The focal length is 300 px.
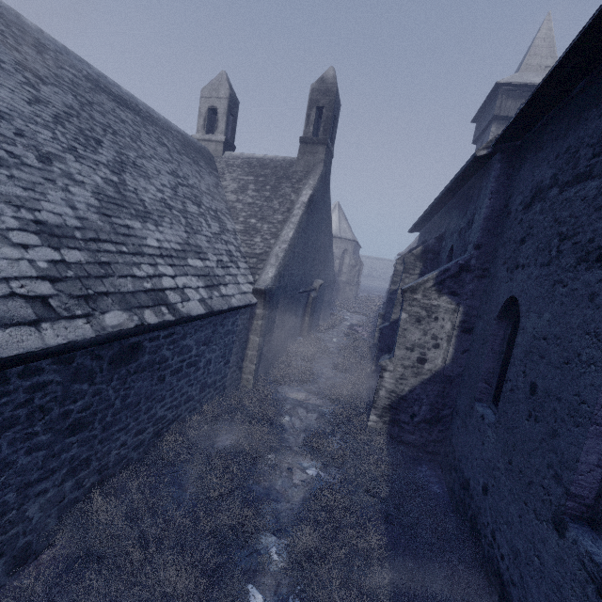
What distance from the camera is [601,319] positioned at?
3.03 metres

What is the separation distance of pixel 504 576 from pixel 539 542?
0.96 metres

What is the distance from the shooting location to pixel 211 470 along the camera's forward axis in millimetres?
5352

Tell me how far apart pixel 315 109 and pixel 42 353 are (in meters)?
14.5

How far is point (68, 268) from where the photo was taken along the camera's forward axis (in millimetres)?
4082

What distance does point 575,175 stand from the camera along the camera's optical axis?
13.1ft

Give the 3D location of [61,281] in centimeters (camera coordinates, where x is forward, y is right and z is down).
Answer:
(388, -308, -25)

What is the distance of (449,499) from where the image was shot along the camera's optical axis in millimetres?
6098

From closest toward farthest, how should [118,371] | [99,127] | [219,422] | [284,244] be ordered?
[118,371], [219,422], [99,127], [284,244]

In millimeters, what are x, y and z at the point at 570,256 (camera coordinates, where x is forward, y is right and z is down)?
(3742, 3350, -555)

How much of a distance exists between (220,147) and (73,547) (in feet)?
53.3

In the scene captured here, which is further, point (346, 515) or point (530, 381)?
point (346, 515)

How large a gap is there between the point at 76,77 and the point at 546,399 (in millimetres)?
12537

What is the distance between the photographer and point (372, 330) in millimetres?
20656

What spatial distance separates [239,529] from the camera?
459cm

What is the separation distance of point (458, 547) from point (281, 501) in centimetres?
281

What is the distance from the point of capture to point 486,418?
5156 mm

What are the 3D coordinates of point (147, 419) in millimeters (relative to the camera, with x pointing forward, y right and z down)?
(5336, -2726, 2093)

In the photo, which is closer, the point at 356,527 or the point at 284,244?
the point at 356,527

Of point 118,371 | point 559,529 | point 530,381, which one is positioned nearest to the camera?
point 559,529

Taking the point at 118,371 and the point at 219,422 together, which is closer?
the point at 118,371

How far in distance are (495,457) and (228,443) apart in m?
5.03

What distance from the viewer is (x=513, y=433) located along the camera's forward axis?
4.24 metres
